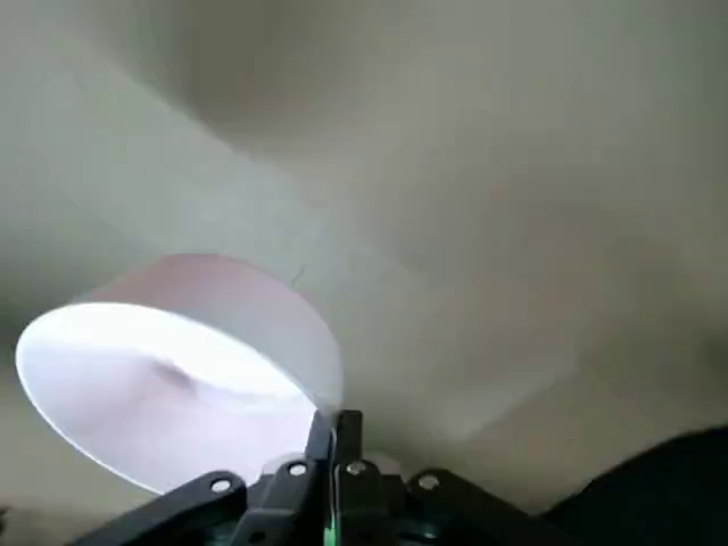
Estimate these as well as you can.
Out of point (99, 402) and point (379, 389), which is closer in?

point (99, 402)

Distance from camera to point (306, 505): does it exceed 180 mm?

no

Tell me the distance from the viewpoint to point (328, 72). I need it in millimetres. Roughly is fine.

248 mm

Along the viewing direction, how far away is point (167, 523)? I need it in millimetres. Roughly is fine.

89 mm

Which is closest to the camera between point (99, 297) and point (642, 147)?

point (99, 297)

